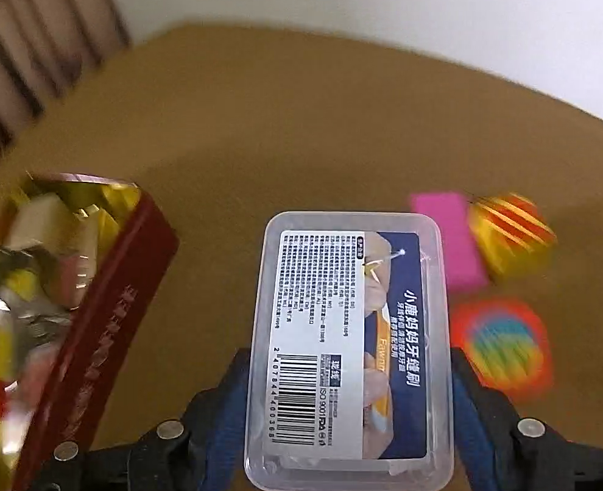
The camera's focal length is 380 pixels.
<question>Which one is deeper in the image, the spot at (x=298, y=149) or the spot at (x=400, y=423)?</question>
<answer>The spot at (x=298, y=149).</answer>
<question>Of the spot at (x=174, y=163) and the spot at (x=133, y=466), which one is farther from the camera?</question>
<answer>The spot at (x=174, y=163).</answer>
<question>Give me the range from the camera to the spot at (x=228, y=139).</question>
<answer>37 cm.</answer>
